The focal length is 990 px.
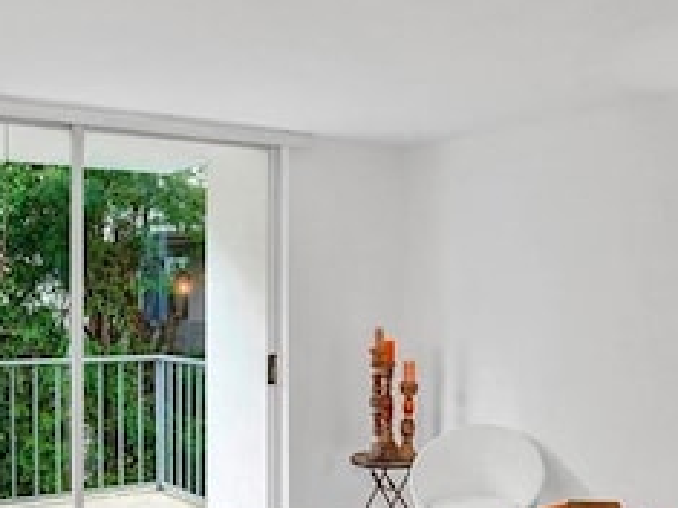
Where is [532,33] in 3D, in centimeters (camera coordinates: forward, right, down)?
(372, 73, -82)

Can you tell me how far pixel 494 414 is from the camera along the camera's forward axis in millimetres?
5657

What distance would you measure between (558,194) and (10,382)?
12.1 feet

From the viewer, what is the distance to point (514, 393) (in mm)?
5532

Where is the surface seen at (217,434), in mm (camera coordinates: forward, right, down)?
(6541, -794, 1206)

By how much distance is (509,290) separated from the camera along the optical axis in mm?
5615

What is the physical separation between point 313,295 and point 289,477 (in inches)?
44.2

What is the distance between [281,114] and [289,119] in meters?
0.17

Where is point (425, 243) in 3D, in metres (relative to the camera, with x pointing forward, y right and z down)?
(6.28, 0.56, -0.05)

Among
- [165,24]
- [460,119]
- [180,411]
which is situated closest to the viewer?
[165,24]

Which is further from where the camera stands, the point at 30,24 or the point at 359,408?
the point at 359,408

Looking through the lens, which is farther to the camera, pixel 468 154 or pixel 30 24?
pixel 468 154

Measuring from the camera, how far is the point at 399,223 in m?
6.47

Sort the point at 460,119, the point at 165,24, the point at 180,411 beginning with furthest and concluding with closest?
the point at 180,411
the point at 460,119
the point at 165,24

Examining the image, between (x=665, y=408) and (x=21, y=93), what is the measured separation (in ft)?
11.4

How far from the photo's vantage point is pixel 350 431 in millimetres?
6240

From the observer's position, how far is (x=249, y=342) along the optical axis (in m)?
6.24

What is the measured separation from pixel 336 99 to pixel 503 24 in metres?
1.51

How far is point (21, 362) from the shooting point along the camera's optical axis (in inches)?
250

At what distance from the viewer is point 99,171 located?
6.15 meters

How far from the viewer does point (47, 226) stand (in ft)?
19.5

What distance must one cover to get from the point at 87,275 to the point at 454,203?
2235 mm
